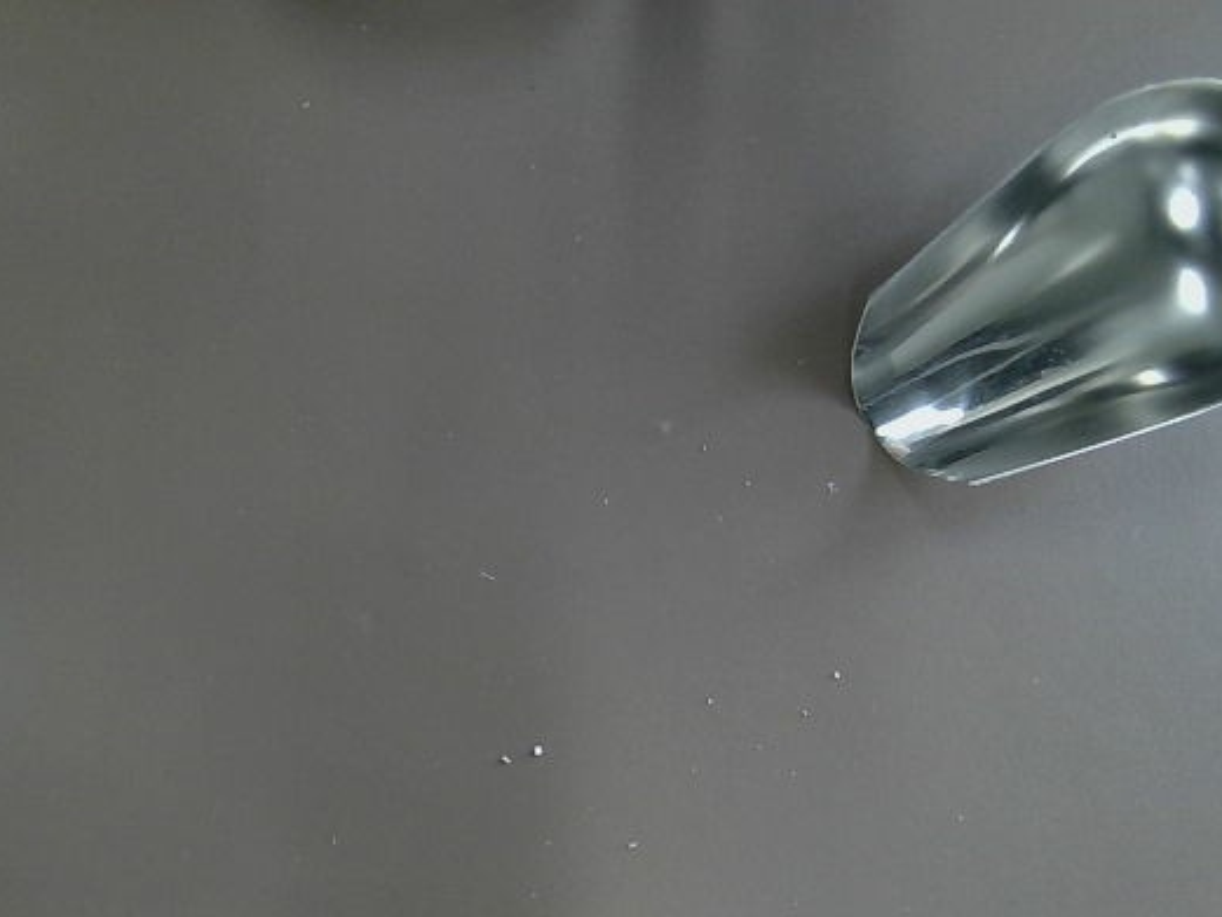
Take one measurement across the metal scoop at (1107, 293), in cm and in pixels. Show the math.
Actual size ≈ 9.4 cm
Opposite edges: (1053, 138), (1155, 428)
Size in pixels = √((1155 - 1053)² + (428 - 138)²) = 307 px
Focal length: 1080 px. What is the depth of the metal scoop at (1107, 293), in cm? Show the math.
Distance from the camera = focal length · actual size / size in pixels = 1080 · 9.4 / 307 = 33.1 cm
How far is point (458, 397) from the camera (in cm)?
37.1
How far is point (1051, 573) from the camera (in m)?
0.36
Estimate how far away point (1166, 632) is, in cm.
36.2
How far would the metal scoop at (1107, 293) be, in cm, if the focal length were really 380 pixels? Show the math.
Distance from the camera = focal length · actual size / size in pixels = 380 · 9.4 / 307 = 11.6 cm
